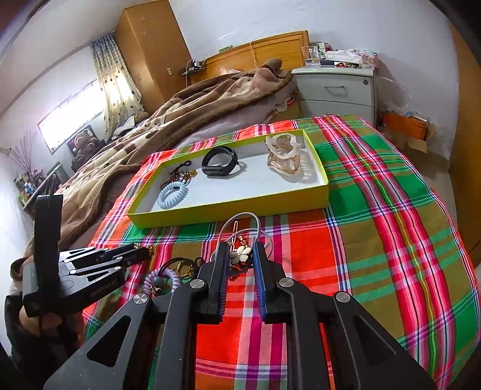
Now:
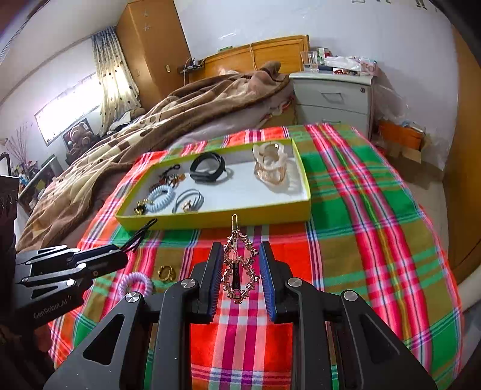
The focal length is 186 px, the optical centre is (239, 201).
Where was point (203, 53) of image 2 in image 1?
[204, 54]
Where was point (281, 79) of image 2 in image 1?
[283, 76]
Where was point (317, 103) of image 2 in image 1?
[321, 98]
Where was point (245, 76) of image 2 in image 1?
[247, 74]
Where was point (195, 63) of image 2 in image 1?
[196, 64]
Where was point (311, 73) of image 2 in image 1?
[313, 67]
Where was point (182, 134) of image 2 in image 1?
[189, 134]
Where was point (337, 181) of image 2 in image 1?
[351, 169]
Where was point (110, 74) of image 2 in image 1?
[111, 80]
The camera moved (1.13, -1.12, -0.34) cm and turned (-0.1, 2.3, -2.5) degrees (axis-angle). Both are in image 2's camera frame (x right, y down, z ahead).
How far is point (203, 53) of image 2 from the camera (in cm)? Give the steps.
Match in image 1: (204, 54)
Lens distortion: too large to triangulate
Depth ≈ 151.8 cm
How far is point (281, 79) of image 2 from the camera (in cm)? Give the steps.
Match in image 1: (283, 76)
Lens distortion: too large to triangulate
Depth ≈ 80.0 cm
